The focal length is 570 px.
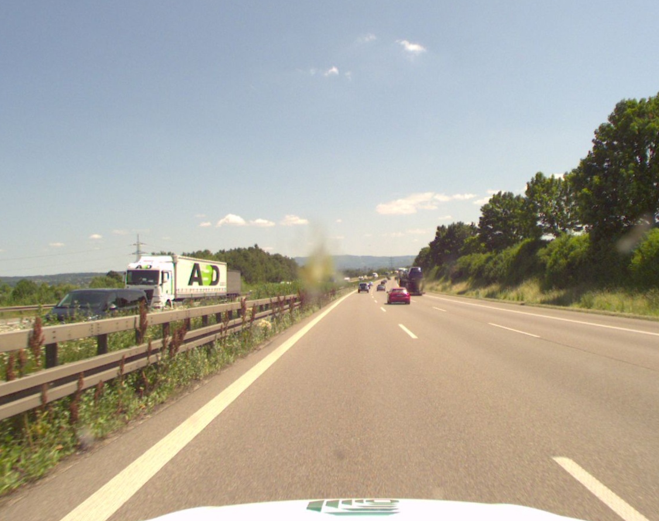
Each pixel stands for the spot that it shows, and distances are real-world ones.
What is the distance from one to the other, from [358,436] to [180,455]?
5.81ft

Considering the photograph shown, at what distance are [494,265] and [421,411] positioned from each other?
239ft

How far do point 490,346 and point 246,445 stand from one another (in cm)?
989

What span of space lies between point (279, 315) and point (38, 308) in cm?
1192

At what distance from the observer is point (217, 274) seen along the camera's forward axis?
49.4 metres

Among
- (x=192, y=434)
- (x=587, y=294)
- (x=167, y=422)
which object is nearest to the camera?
(x=192, y=434)

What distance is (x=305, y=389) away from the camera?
8538 mm

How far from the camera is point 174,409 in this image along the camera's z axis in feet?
23.8

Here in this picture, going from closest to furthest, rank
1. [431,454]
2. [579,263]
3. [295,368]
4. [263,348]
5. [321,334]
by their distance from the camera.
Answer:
[431,454], [295,368], [263,348], [321,334], [579,263]

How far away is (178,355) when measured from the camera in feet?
27.6

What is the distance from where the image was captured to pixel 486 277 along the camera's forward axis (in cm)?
7668

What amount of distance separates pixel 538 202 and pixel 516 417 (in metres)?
63.7

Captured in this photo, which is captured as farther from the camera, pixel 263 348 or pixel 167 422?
pixel 263 348

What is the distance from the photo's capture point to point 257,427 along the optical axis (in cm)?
631

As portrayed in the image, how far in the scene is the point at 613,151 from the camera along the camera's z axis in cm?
4172

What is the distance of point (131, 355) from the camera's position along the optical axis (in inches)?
305

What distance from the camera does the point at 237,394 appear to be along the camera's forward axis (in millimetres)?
8269

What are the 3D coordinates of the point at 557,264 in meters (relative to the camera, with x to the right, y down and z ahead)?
(20.51, 0.45, 50.32)

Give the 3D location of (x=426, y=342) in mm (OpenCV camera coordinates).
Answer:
(2650, 2238, 15310)

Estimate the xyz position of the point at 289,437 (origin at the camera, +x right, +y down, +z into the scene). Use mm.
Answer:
(-406, 1806, 5782)

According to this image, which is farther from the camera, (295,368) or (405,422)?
(295,368)

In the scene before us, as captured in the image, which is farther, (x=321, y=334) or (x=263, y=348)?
(x=321, y=334)

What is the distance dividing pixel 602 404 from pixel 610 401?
295 mm
